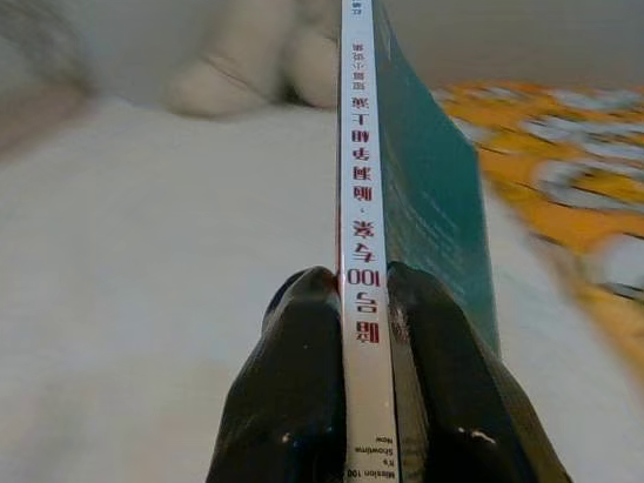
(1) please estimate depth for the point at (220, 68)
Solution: around 40.8 inches
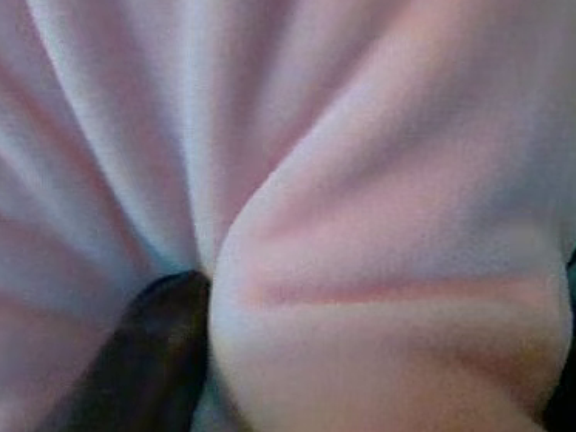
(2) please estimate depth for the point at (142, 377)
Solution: around 2.6 inches
